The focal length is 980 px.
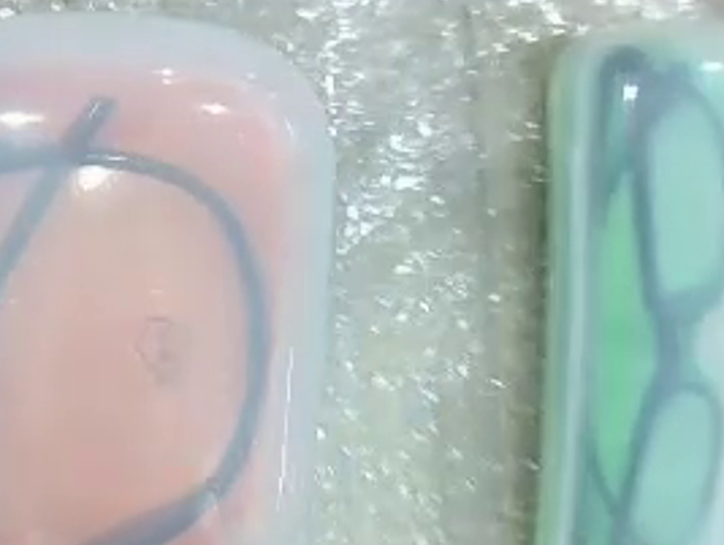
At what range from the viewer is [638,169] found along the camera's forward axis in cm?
22.7

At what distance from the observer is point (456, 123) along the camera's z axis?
0.756 ft

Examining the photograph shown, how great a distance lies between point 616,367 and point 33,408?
0.504 feet

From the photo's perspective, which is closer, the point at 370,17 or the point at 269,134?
the point at 269,134

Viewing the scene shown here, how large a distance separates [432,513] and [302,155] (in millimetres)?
144

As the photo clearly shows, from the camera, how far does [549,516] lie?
0.784 feet

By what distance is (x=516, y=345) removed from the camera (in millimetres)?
244

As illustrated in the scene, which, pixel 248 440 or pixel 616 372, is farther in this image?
pixel 616 372

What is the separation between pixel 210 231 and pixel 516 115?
13.2cm

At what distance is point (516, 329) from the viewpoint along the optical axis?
0.243 m

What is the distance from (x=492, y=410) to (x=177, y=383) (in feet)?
0.455

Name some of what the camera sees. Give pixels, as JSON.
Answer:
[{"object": "pink glasses case", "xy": [82, 521]}, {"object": "mint-green glasses case", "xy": [652, 359]}]

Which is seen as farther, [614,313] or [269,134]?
[614,313]

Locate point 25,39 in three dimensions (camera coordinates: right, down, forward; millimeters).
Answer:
(-40, -29, 113)

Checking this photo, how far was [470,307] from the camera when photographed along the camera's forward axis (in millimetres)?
238

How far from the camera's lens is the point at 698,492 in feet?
0.811

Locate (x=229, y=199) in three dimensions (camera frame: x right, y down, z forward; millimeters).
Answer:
(-16, -9, 120)

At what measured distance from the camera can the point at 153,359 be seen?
0.387 feet
